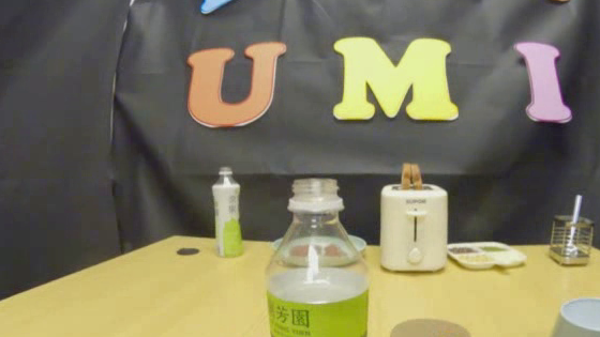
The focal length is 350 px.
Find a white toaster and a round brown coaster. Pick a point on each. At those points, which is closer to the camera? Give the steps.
White toaster: pixel (411, 205), depth ≈ 60.5 cm
Round brown coaster: pixel (417, 331), depth ≈ 38.1 cm
Compare the depths: 38.1 < 60.5
Answer: round brown coaster
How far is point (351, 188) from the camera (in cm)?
90.1
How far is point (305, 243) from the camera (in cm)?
17.2
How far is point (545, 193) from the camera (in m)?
0.90
